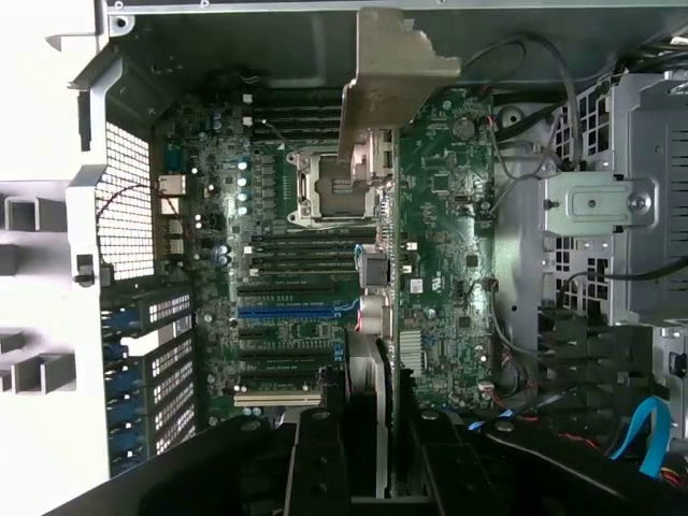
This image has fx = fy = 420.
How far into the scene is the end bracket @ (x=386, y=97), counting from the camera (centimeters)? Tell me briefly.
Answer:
Somewhere near 11.1cm.
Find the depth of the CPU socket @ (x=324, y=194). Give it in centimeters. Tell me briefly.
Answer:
Maybe 39.4cm.
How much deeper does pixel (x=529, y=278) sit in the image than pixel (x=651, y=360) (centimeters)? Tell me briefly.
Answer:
8.9cm behind.
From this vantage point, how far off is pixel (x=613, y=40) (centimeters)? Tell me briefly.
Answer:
Estimated at 30.9cm.
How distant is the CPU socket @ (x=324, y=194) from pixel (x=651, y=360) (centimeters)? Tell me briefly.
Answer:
Just about 30.1cm.
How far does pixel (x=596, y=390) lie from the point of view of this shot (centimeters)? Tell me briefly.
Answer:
Estimated at 32.9cm.
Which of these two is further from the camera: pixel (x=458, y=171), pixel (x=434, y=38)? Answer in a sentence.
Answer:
The more distant is pixel (x=458, y=171).
